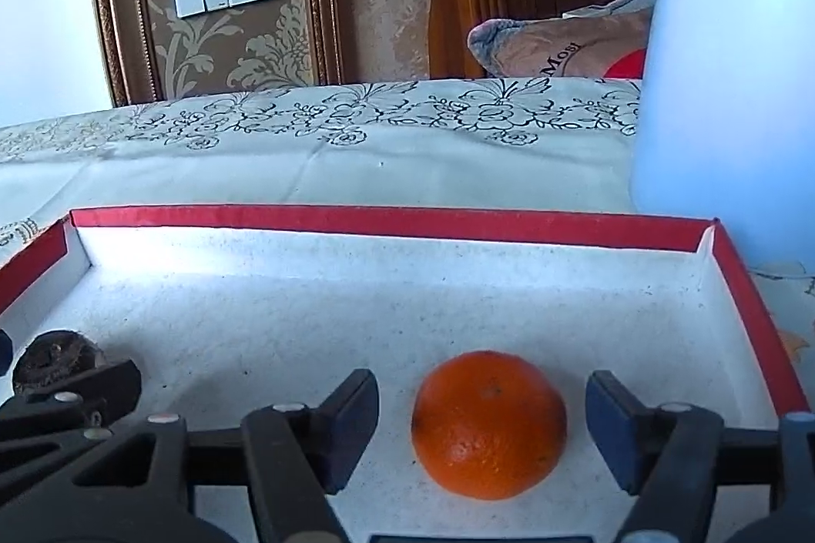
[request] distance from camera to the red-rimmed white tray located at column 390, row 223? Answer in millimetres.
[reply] I'd estimate 239 mm.
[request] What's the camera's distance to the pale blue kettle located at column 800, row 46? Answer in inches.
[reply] Looks like 8.5 in.
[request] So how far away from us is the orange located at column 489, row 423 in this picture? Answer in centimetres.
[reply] Close to 14.3 cm.
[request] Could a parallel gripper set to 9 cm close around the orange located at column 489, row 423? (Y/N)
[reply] Y
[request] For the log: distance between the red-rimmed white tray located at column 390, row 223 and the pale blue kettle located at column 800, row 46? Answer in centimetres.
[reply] They're about 19.7 cm apart.
